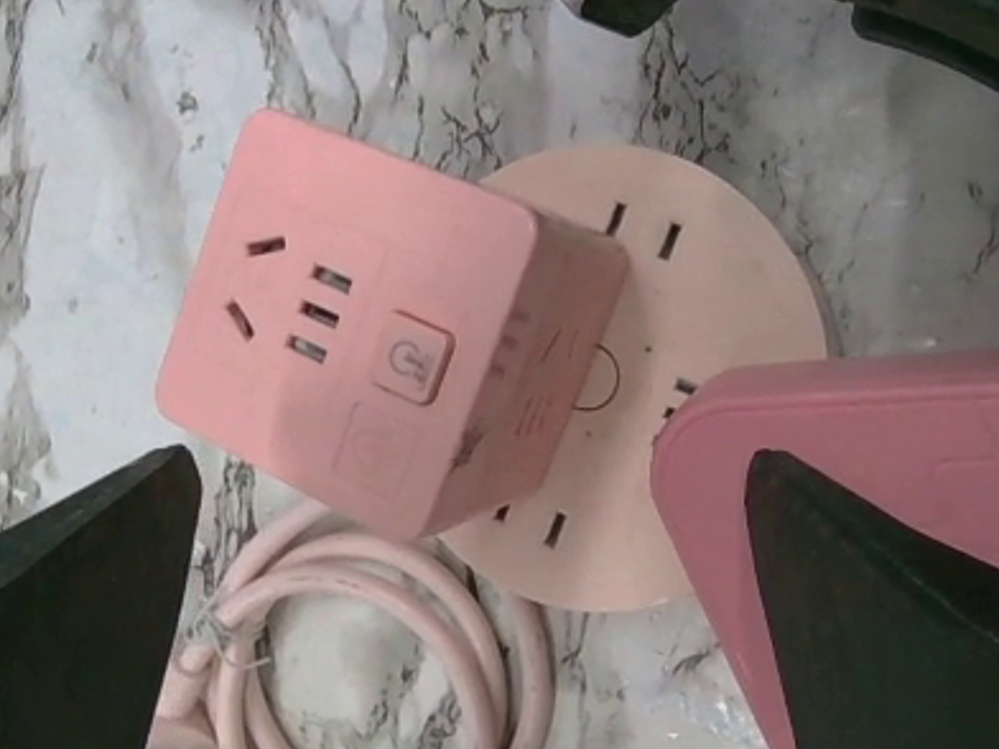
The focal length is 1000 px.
Which direction, right or left, in the image should the round peach socket disc be carried to place it onto the pink square adapter cube at column 393, row 324?
=> Left
Would the pink square adapter cube at column 393, row 324 have to shift left in the image to move horizontally toward the round peach socket disc?
=> No
